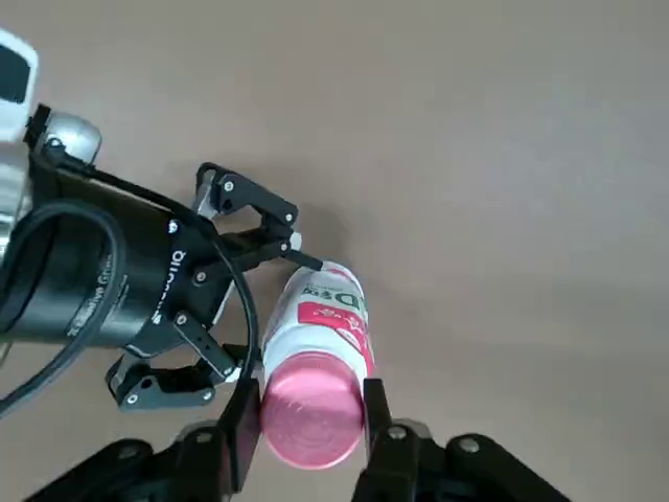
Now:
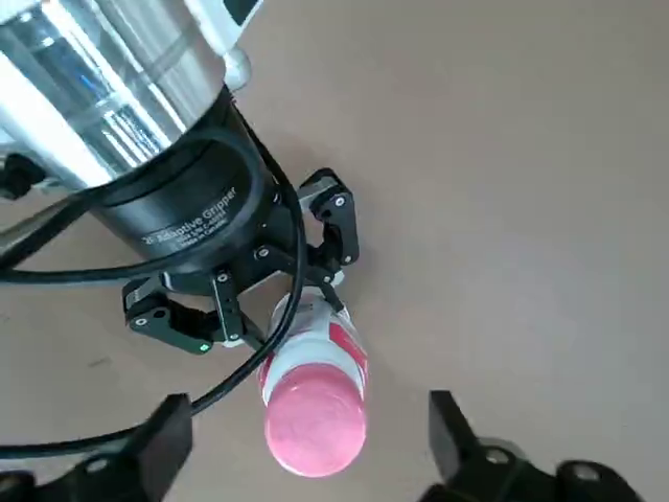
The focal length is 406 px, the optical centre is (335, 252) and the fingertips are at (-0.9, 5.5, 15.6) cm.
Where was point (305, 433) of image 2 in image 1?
[304, 429]
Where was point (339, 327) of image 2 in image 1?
[307, 304]
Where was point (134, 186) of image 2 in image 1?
[13, 296]
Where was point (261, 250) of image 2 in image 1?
[198, 275]
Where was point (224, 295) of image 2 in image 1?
[193, 335]
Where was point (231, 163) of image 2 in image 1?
[89, 225]
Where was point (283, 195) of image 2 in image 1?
[181, 217]
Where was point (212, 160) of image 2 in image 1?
[69, 231]
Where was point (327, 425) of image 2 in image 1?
[320, 414]
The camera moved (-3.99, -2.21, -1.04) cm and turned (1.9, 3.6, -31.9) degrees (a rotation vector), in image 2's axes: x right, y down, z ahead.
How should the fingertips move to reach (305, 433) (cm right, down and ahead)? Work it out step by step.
Match in image 1: (304, 429)
Lens distortion: small
Without the rotation = (304, 429) rotated by (-1.9, -3.6, 31.9) degrees = (183, 396)
Parallax in x = 183 - 305 = -122 px
Pixels from centre = 183 - 335 = -152 px
Depth = (focal length * move right - pixels from centre * move ahead) / parallax = (406 * (-3.99) - (-152) * (-1.04)) / (-122) = (-1619.94 - 158.08) / (-122) = -1778.02 / (-122) = 14.6 cm
Right of the camera = (x - centre x) * depth / focal length = (305 - 335) * 14.6 / 406 = -1.1 cm
Down from the camera = (y - centre y) * depth / focal length = (433 - 252) * 14.6 / 406 = 6.5 cm
Offset = (right, down, depth) - fingertips = (-1.1, 6.5, 14.6) - (-0.9, 5.5, 15.6) = (-0.2, 1.0, -1.0) cm
Between the fingers? yes
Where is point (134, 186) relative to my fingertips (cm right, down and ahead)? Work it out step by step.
Match in image 1: (13, 296)
Lens distortion: small
Without the rotation = (13, 296) rotated by (-1.9, -3.6, 31.9) degrees = (-5, 118)
Parallax in x = -5 - 134 = -139 px
Pixels from centre = -5 - 335 = -340 px
Depth = (focal length * move right - pixels from centre * move ahead) / parallax = (406 * (-3.99) - (-340) * (-1.04)) / (-139) = (-1619.94 - 353.6) / (-139) = -1973.54 / (-139) = 14.2 cm
Right of the camera = (x - centre x) * depth / focal length = (134 - 335) * 14.2 / 406 = -7.0 cm
Down from the camera = (y - centre y) * depth / focal length = (186 - 252) * 14.2 / 406 = -2.3 cm
Offset = (right, down, depth) - fingertips = (-7.0, -2.3, 14.2) - (-0.9, 5.5, 15.6) = (-6.1, -7.8, -1.4) cm
Between the fingers? no
